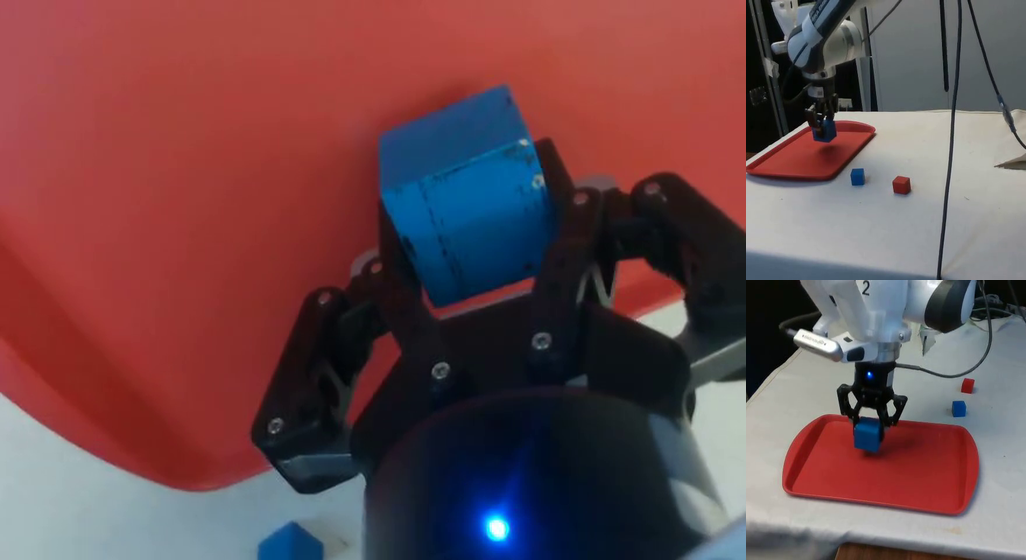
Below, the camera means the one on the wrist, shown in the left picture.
The spot at pixel x=159, y=367 and the spot at pixel x=94, y=530: which of them is farther from the lens?
The spot at pixel x=94, y=530
How far would I have to move to get from the spot at pixel x=143, y=88 to the spot at pixel x=39, y=456 in a straight line?
21 cm
how far away is the spot at pixel x=219, y=231 from the spot at pixel x=100, y=485
17 cm
